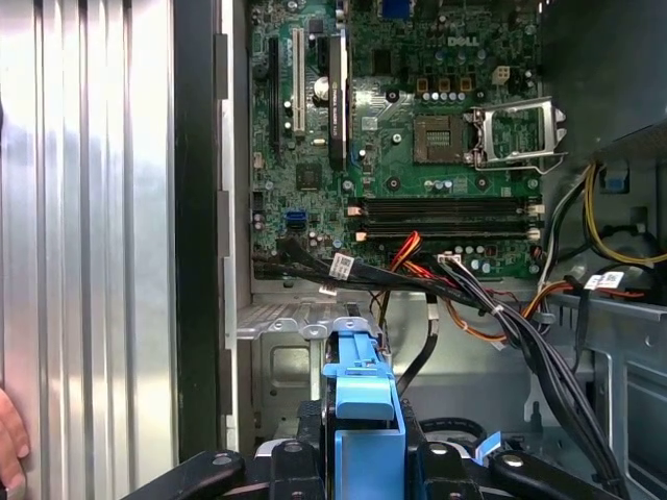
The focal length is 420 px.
Q1. What's the distance to pixel (385, 223) from the camera position? Use a full sentence.
A1. The picture puts pixel (385, 223) at a depth of 13.4 inches.

Q2. How far does the camera sit from the blue carrier at (362, 400)? Use a full sentence.
A2. The camera sees the blue carrier at (362, 400) at a depth of 4.8 inches.

Q3. Could you estimate how far pixel (534, 63) is from the camera? Use a full sentence.
A3. In camera coordinates, pixel (534, 63) has a depth of 13.7 inches.

Q4. Tell me how far into the scene pixel (606, 234) sits, measured from the camera. Use a full sentence.
A4. Relative to the camera, pixel (606, 234) sits at a depth of 14.0 inches.

Q5. Report the depth value at pixel (78, 435). Use a full sentence.
A5. Along the camera's viewing axis, pixel (78, 435) is 14.5 inches out.

Q6. How far does pixel (313, 61) lie from the point of view of this shot? Use a full sentence.
A6. The z-distance from the camera to pixel (313, 61) is 13.6 inches.

Q7. Give the depth of pixel (46, 277) relative to the camera. Use a full sentence.
A7. Measured from the camera, pixel (46, 277) is 14.4 inches away.

